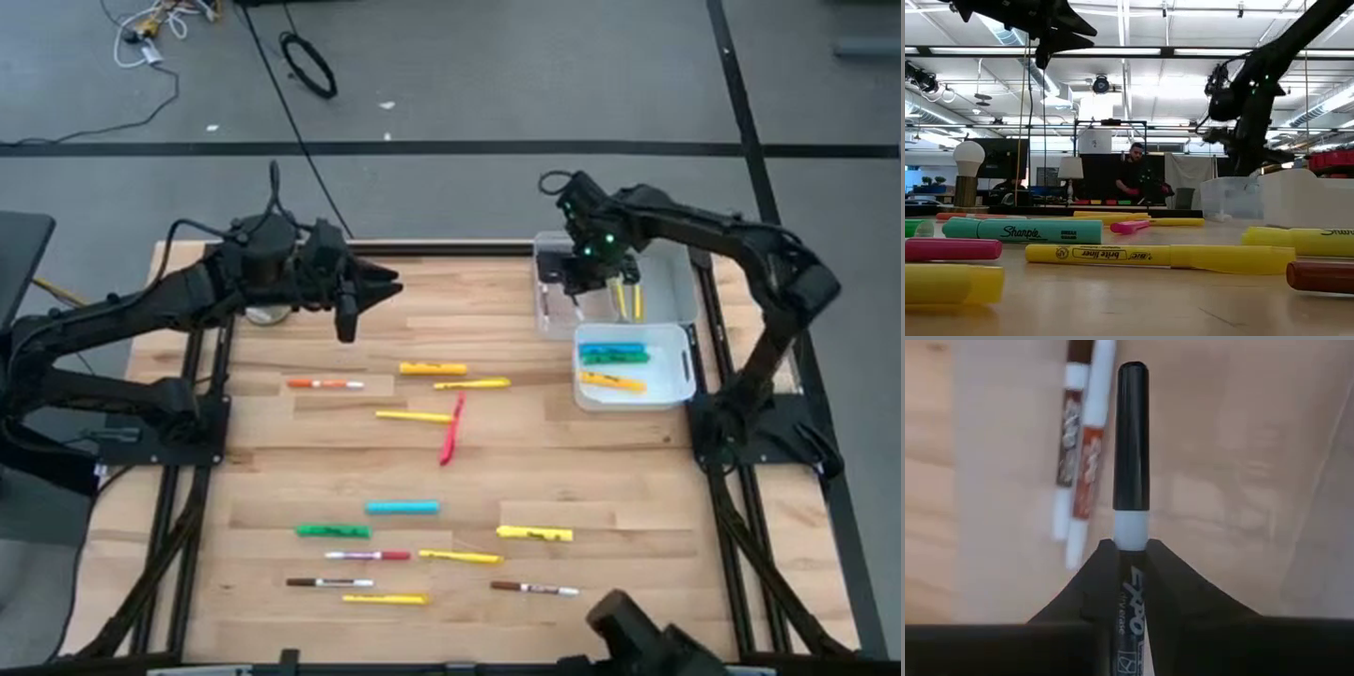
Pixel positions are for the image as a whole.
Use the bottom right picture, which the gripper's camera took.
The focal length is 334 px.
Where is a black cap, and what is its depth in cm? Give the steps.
Position in the image: (1129, 434)
Edges: (1131, 362), (1131, 510)
Apparent span = 510 - 362 = 148 px
True span ≈ 4.6 cm
Distance from the camera = focal length * true span / apparent span = 334 * 4.6 / 148 = 10.4 cm
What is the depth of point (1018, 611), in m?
0.221
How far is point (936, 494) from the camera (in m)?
0.209
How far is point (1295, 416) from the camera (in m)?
0.142
